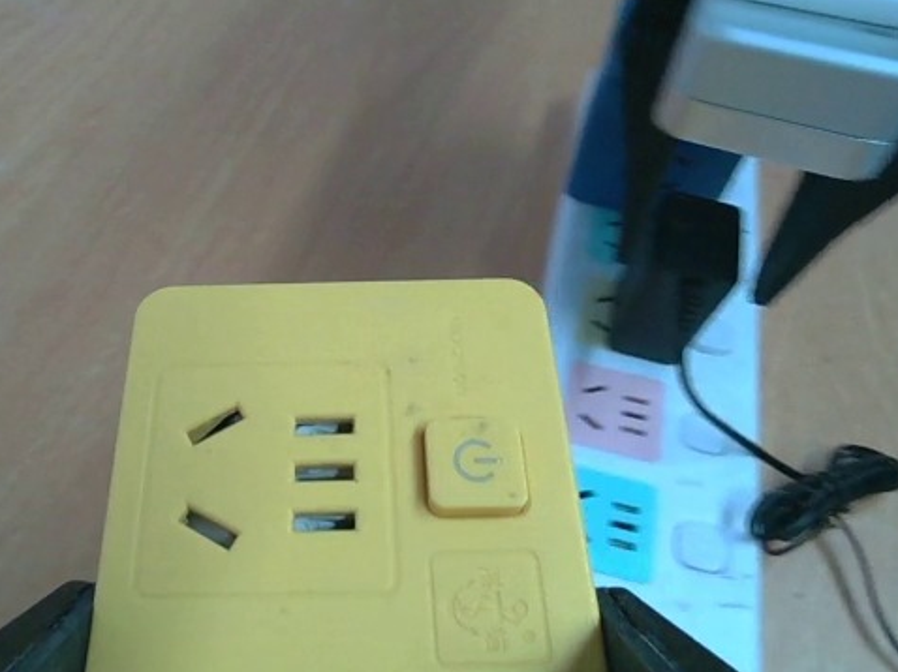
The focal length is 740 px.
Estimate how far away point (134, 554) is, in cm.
8.8
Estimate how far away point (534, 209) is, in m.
0.349
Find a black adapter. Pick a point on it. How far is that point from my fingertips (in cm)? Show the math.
Where the fingertips would meet: pixel (346, 626), depth ≈ 9.5 cm
Black adapter: pixel (682, 273), depth ≈ 22.5 cm
Ahead = object depth − fingertip depth = 22.5 − 9.5 = 13.0 cm
Right of the fingertips ≈ 10.4 cm
Down from the fingertips ≈ -6.2 cm
Straight-line distance = √(ahead² + right² + down²) = √(13.0² + 10.4² + (-6.2)²) = 17.8 cm
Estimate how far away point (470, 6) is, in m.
0.442
